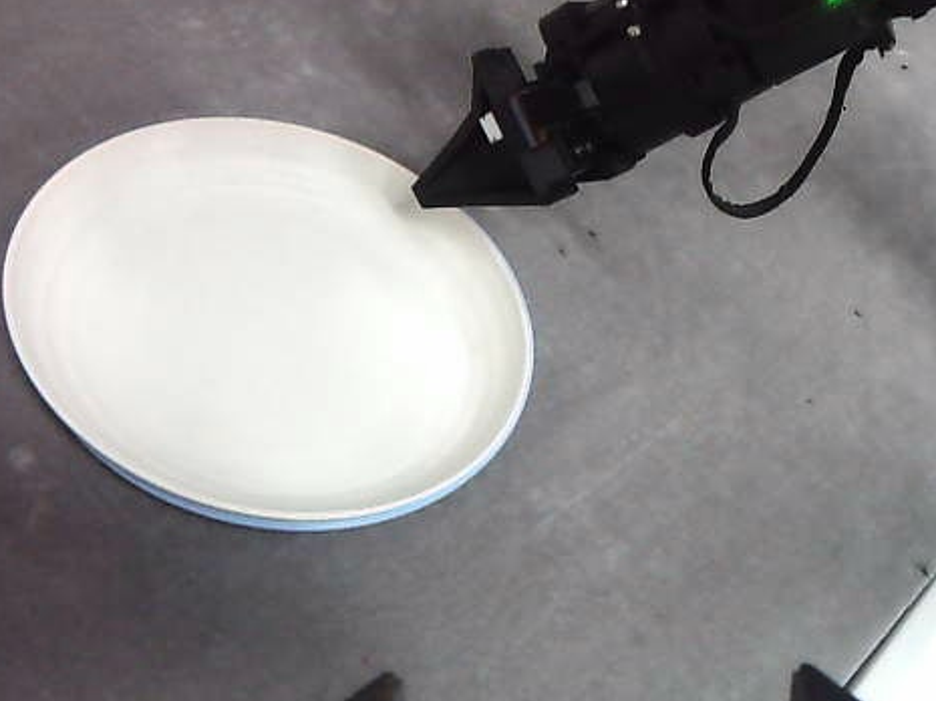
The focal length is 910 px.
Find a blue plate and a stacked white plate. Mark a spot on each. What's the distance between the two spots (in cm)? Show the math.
Blue plate: at (206, 508), depth: about 34.8 cm
Stacked white plate: at (266, 317), depth: about 40.0 cm
Gap in the image plane: about 8.2 cm
Depth gap = 40.0 - 34.8 = 5.2 cm
Total distance = sqrt(gap in the image plane^2 + depth gap^2) = sqrt(8.2^2 + 5.2^2) = 9.7 cm
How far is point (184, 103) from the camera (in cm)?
44.4
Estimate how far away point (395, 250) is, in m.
0.439
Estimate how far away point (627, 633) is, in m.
0.397
